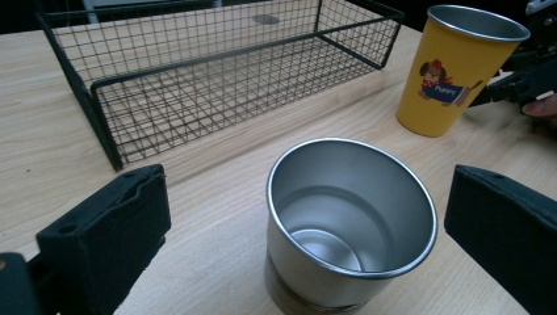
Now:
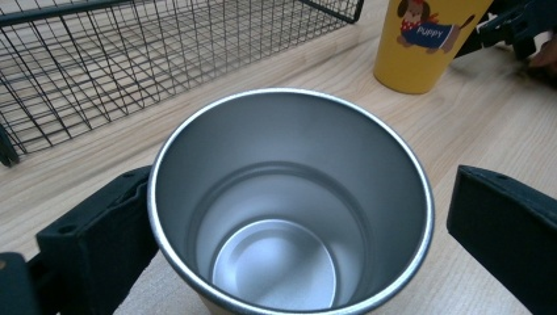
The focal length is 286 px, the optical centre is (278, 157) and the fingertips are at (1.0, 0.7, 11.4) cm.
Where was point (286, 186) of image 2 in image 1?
[332, 205]
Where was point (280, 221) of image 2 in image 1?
[323, 232]
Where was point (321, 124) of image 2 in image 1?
[363, 161]
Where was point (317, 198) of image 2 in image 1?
[353, 216]
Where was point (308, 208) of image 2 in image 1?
[345, 223]
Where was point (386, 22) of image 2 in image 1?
[410, 78]
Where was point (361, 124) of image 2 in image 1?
[392, 165]
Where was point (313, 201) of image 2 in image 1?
[350, 218]
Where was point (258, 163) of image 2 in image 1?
[316, 186]
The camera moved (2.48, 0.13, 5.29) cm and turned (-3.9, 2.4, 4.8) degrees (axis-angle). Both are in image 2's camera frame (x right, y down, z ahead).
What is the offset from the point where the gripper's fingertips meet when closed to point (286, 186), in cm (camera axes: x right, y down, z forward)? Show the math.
Match in image 1: (332, 205)
Lens distortion: small
Corrected for the turn = (332, 205) rotated by (3.9, -2.4, -4.8) degrees = (322, 181)
Parallax in x = 322 - 286 = 36 px
Pixels from centre = 322 - 278 = 44 px
Depth = (focal length * move right - pixels from centre * move ahead) / parallax = (286 * 2.48 - 44 * 5.29) / 36 = (709.28 - 232.76) / 36 = 476.52 / 36 = 13.2 cm
Right of the camera = (x - centre x) * depth / focal length = (286 - 278) * 13.2 / 286 = 0.4 cm
Down from the camera = (y - centre y) * depth / focal length = (186 - 157) * 13.2 / 286 = 1.3 cm
From the fingertips = (right, down, depth) - fingertips = (0.4, 1.3, 13.2) - (1.0, 0.7, 11.4) = (-0.6, 0.6, 1.8) cm
Between the fingers? no
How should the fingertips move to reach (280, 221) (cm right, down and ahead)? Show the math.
Match in image 1: (323, 232)
Lens distortion: small
Corrected for the turn = (323, 232) rotated by (3.9, -2.4, -4.8) degrees = (315, 208)
Parallax in x = 315 - 280 = 35 px
Pixels from centre = 315 - 278 = 37 px
Depth = (focal length * move right - pixels from centre * move ahead) / parallax = (286 * 2.48 - 37 * 5.29) / 35 = (709.28 - 195.73) / 35 = 513.55 / 35 = 14.7 cm
Right of the camera = (x - centre x) * depth / focal length = (280 - 278) * 14.7 / 286 = 0.1 cm
Down from the camera = (y - centre y) * depth / focal length = (221 - 157) * 14.7 / 286 = 3.3 cm
From the fingertips = (right, down, depth) - fingertips = (0.1, 3.3, 14.7) - (1.0, 0.7, 11.4) = (-0.9, 2.6, 3.3) cm
Between the fingers? no
